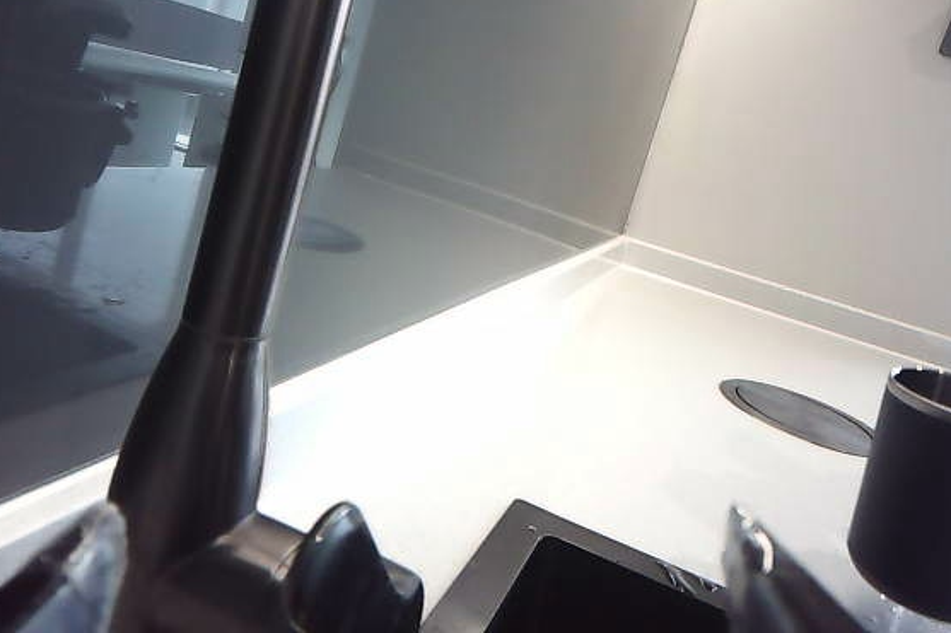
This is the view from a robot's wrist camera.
Operator: fingertips to the faucet at (212, 565) under 90 mm?
Robot: No
Operator: Current distance from fingertips to the black mug?
Robot: roughly 394 mm
